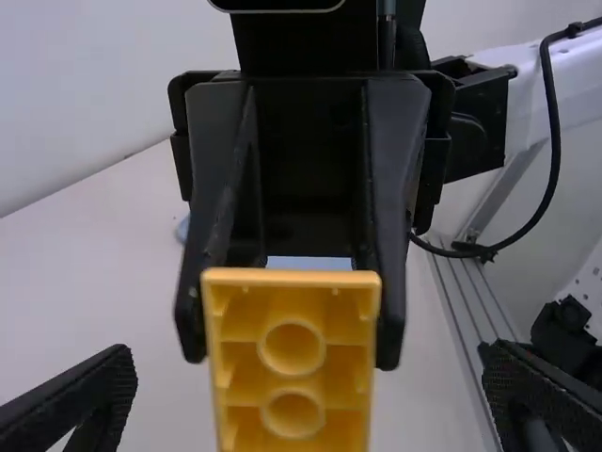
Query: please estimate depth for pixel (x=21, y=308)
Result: 0.369 m
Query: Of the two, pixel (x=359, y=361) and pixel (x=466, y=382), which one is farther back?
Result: pixel (x=466, y=382)
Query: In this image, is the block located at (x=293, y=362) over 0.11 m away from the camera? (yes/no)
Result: no
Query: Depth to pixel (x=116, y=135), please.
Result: 0.670 m
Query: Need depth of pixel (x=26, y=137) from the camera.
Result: 0.478 m
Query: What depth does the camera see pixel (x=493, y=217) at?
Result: 0.905 m
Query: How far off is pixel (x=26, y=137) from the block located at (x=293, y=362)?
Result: 0.572 m
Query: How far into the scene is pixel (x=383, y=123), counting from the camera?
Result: 0.097 m
